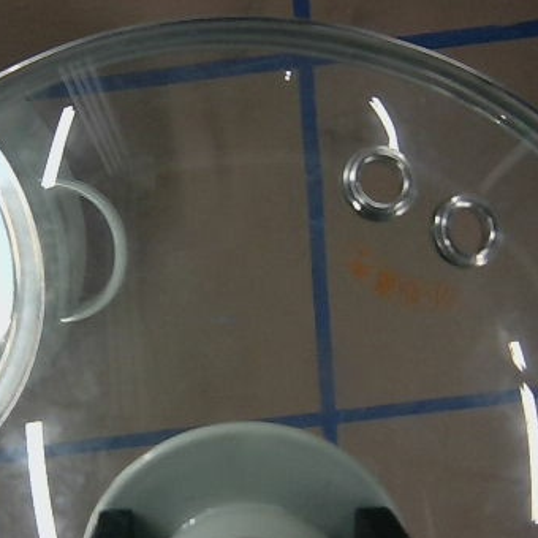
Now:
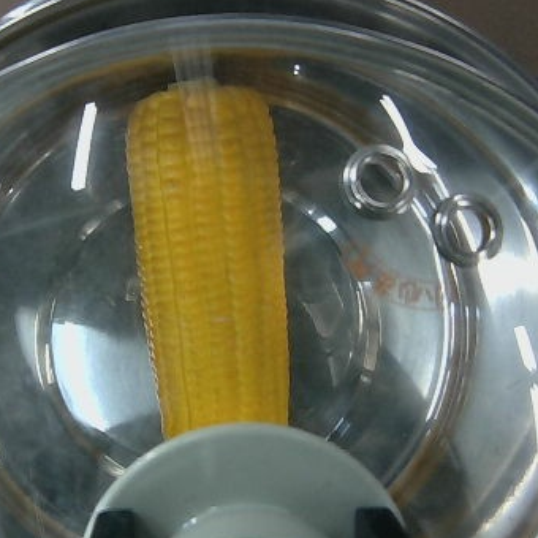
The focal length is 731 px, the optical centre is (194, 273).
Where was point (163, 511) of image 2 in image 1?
moved
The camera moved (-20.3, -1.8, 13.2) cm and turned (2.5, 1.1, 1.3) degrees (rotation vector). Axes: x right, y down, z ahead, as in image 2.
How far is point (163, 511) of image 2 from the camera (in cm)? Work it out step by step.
Same point in image 1: it moved, so can't triangulate
Depth ≈ 14.7 cm
